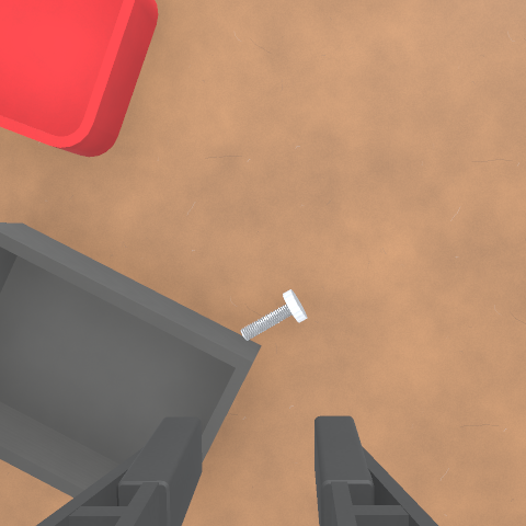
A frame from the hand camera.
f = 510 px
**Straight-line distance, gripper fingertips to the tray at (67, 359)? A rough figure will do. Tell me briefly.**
It measures 22 centimeters.

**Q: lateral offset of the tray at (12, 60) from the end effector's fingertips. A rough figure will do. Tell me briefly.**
16 centimeters left.

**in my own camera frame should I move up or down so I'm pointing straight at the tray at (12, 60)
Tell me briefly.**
The gripper should go up.

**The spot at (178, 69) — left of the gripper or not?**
yes

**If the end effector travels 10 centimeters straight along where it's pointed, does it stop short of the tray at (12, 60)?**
yes

